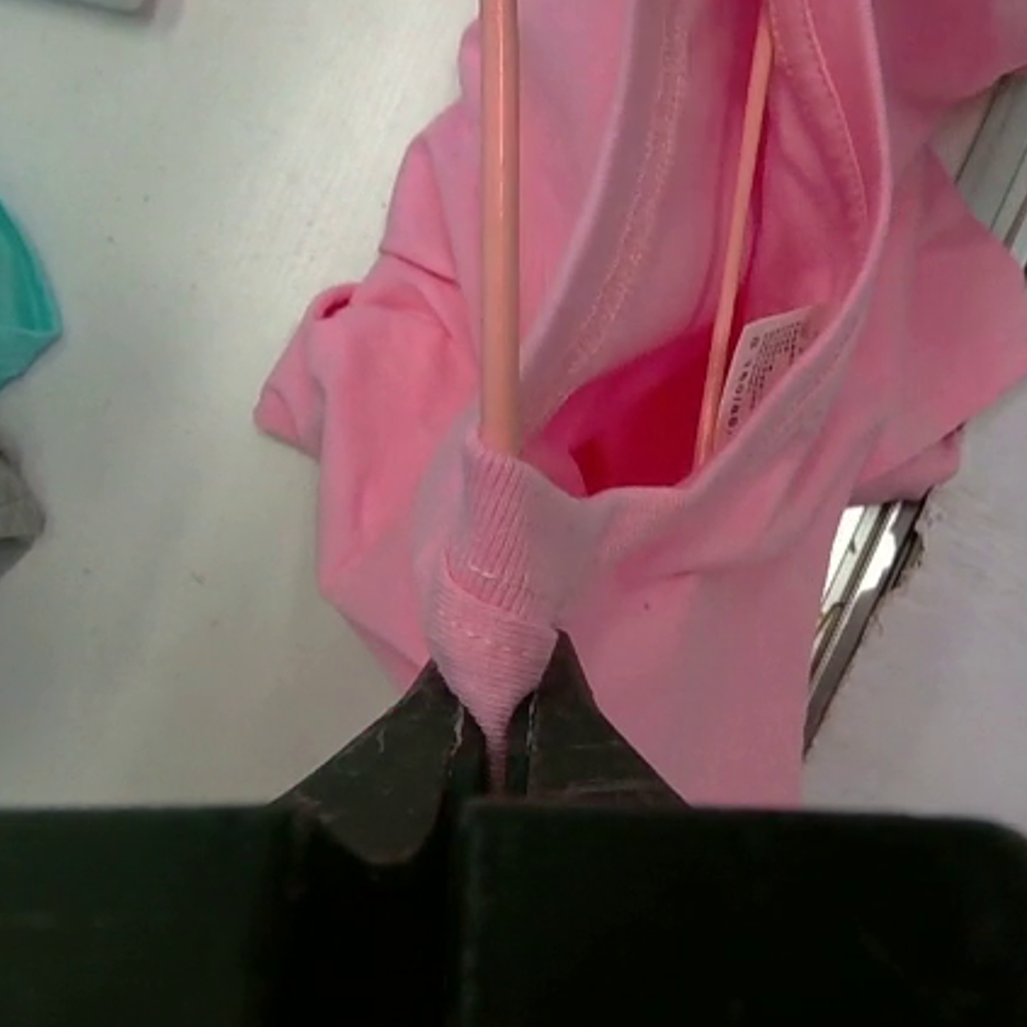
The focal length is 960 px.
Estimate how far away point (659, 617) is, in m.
0.171
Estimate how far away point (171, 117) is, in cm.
37.7
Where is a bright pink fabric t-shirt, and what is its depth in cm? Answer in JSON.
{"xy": [462, 554], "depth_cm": 10.8}
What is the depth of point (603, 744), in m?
0.096
